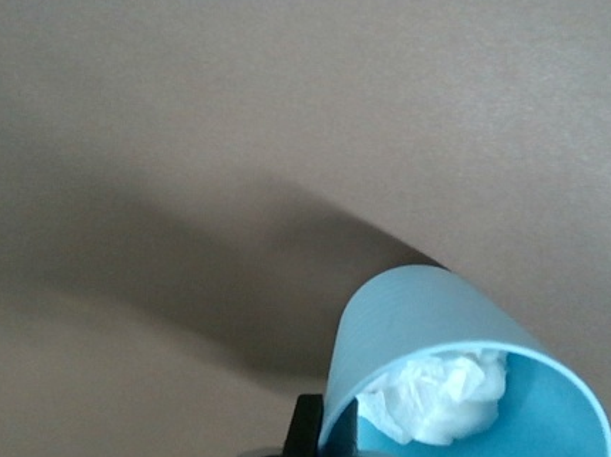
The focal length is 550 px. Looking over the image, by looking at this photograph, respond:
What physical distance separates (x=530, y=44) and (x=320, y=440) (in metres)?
0.137

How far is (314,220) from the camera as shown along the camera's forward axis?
0.192 metres

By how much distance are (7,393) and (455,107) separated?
19.2 centimetres

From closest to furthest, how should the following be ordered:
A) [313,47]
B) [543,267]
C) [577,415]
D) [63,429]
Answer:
[577,415], [313,47], [543,267], [63,429]

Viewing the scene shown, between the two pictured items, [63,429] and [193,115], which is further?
[63,429]

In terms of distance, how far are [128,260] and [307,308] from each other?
0.212 ft

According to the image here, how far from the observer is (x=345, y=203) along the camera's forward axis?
7.48 inches

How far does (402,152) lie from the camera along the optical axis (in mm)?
184

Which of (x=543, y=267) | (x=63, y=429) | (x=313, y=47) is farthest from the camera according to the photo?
(x=63, y=429)

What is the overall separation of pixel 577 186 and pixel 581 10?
0.194ft

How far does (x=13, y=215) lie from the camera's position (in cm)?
19.0

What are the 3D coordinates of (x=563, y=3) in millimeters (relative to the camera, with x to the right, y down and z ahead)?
(82, -72, 169)

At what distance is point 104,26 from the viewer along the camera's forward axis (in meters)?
0.171

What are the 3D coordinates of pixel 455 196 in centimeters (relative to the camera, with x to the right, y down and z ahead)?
(5.3, -1.1, 18.9)

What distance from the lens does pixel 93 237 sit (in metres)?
0.193

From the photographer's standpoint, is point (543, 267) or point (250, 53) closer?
point (250, 53)

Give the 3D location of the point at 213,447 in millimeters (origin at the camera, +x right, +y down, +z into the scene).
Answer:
(-37, 88, 224)

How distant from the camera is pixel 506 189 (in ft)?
0.619

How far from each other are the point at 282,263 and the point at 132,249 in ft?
0.167

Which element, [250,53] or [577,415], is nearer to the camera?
[577,415]

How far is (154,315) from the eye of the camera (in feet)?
0.668

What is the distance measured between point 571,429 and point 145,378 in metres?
0.150

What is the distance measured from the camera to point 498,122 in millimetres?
181
